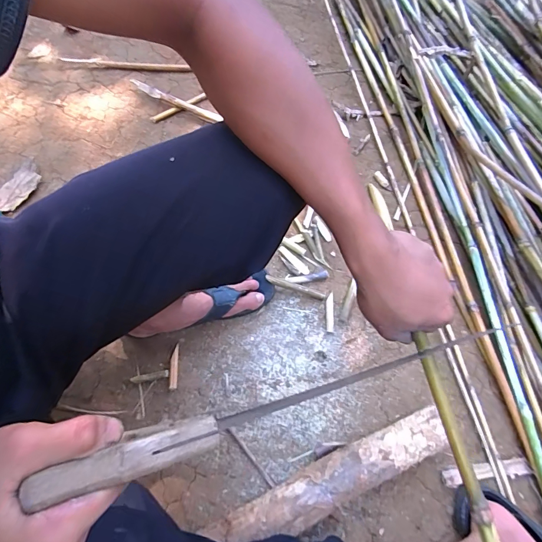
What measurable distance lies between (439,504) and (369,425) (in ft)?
0.50

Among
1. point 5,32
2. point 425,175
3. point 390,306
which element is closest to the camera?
point 5,32

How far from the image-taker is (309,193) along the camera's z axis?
28.6 cm

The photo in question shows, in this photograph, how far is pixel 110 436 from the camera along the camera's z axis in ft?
0.85

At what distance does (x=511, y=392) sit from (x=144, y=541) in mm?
614

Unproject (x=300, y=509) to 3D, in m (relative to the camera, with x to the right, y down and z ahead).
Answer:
(0.042, 0.329, 0.575)

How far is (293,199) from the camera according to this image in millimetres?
321

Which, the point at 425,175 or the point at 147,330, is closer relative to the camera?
the point at 147,330

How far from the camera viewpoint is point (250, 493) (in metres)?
0.63

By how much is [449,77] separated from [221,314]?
79.6 centimetres

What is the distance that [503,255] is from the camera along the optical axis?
0.75 metres

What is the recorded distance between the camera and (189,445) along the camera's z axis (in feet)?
0.84

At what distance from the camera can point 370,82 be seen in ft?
3.10

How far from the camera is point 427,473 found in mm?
653

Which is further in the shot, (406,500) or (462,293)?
(462,293)

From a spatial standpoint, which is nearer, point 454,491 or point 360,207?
point 360,207

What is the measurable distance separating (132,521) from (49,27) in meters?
1.21

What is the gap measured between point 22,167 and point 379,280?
0.82 metres

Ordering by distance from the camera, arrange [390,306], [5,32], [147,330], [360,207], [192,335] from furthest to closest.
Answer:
[192,335]
[147,330]
[390,306]
[360,207]
[5,32]

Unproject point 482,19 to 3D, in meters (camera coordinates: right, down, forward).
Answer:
(0.547, -0.653, 0.850)

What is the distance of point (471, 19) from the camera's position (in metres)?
0.85

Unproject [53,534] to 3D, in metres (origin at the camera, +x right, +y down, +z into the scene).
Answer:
(-0.120, 0.141, 0.228)

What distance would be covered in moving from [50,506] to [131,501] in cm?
22.2
